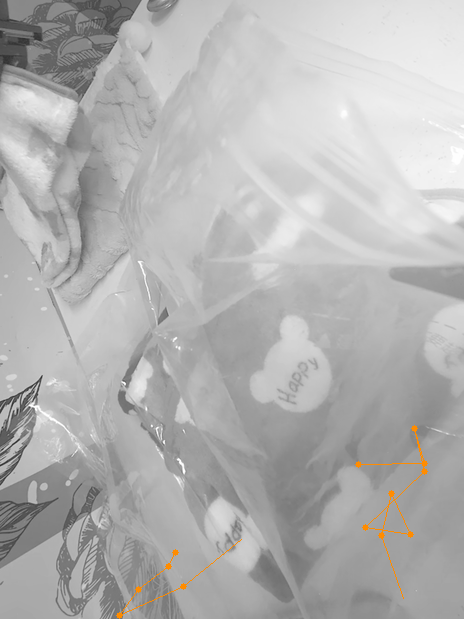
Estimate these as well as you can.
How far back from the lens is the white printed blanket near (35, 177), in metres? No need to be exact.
approximately 0.36 m

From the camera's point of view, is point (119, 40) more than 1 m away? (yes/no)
no

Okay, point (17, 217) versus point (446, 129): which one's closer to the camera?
point (446, 129)

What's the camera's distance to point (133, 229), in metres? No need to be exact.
approximately 0.45 m

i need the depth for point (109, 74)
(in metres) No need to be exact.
approximately 0.49 m

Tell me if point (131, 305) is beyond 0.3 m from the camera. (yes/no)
yes

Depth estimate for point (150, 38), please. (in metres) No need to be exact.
approximately 0.44 m

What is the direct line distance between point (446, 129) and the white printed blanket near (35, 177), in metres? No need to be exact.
approximately 0.41 m

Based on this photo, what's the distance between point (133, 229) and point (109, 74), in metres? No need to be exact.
approximately 0.29 m

